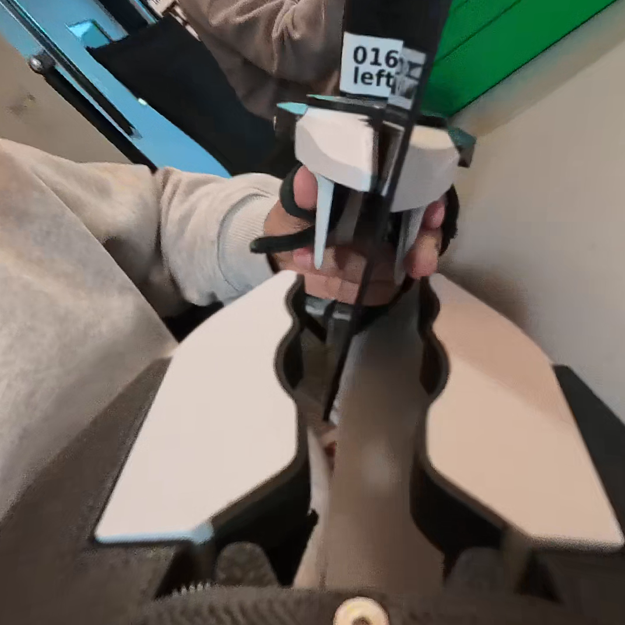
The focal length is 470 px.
The grey sleeve seen at 207,237 lies at roughly thirty-seven centimetres from the camera.
Point 574,52 lies at roughly thirty-six centimetres from the camera.
Point 492,235 lies at roughly twenty-seven centimetres from the camera.
Point 243,160 lies at roughly one hundred nineteen centimetres from the camera.
Point 213,372 lies at roughly nine centimetres from the camera.
